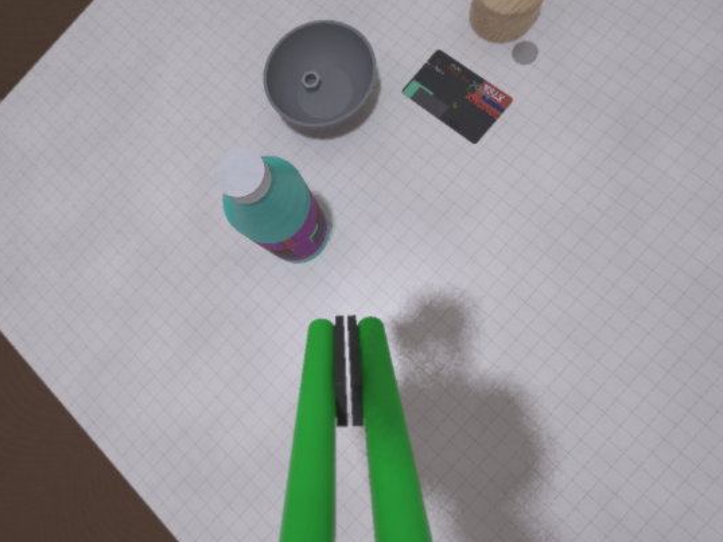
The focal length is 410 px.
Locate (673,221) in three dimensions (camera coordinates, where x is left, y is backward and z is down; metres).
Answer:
(-0.254, -0.354, -0.040)

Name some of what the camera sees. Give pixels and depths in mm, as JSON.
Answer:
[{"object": "bottle", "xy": [271, 205], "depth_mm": 254}, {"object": "card", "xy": [457, 96], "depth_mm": 384}, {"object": "coin", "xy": [524, 53], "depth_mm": 383}, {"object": "nut", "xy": [307, 78], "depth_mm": 391}, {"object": "bowl", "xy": [334, 67], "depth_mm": 394}]

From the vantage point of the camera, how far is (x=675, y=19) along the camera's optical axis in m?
0.379

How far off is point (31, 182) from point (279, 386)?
33.6 cm

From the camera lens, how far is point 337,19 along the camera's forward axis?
0.406 meters

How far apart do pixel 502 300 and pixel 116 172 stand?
0.388 meters

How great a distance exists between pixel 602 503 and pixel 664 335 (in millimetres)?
140

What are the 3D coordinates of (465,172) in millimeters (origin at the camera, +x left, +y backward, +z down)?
(-91, -374, -87)

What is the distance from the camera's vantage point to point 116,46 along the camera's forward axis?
423 millimetres

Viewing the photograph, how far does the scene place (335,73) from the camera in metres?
0.393

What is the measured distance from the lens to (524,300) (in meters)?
0.354

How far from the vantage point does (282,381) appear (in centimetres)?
35.9

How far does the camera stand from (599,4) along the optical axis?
0.386 metres

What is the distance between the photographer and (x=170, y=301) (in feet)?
1.240

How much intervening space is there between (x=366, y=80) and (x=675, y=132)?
26.4cm
